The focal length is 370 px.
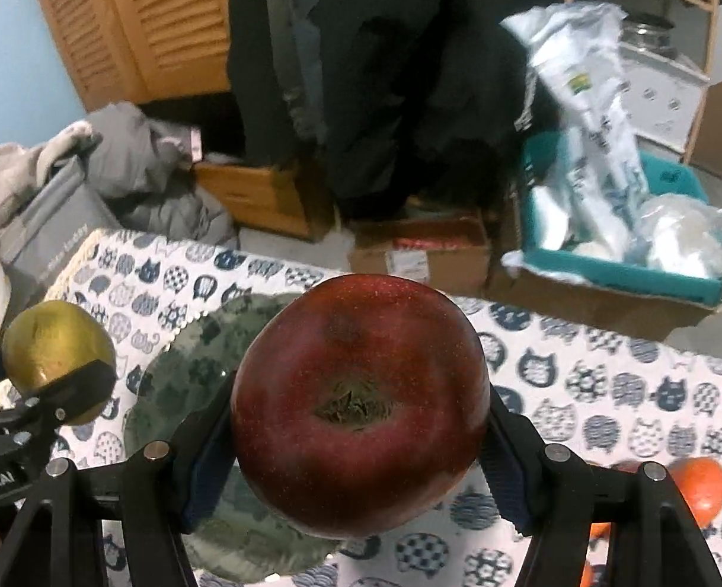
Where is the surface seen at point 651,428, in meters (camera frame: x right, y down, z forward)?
(0.267, 0.125, 0.239)

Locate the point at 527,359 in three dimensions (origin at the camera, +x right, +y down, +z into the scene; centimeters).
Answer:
(14.4, 5.8, 29.0)

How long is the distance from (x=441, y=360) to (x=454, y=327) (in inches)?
0.43

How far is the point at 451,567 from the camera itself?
20.3cm

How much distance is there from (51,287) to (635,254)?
2.812 ft

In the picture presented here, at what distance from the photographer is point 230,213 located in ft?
3.070

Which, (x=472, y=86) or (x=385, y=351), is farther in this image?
(x=472, y=86)

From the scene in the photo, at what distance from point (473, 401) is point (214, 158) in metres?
0.972

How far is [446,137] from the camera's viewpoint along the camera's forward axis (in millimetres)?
522

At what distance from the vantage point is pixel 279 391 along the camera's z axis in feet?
0.251

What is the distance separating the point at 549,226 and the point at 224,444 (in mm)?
489

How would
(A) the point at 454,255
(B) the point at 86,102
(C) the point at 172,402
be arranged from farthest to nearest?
(B) the point at 86,102 → (A) the point at 454,255 → (C) the point at 172,402

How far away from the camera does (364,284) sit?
0.295ft

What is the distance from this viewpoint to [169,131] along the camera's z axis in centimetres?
79.1

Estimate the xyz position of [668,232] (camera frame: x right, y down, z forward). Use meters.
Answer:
(0.427, -0.081, 0.368)

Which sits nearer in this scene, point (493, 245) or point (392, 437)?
point (392, 437)

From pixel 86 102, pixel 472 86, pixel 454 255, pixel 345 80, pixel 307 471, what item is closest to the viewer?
pixel 307 471

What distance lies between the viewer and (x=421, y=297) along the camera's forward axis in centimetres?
8.8

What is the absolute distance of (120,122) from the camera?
622 millimetres

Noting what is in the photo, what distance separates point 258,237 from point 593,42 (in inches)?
34.99

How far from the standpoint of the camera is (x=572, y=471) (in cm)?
6.3

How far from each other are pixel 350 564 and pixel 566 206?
49.7 cm

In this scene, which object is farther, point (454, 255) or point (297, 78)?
point (454, 255)
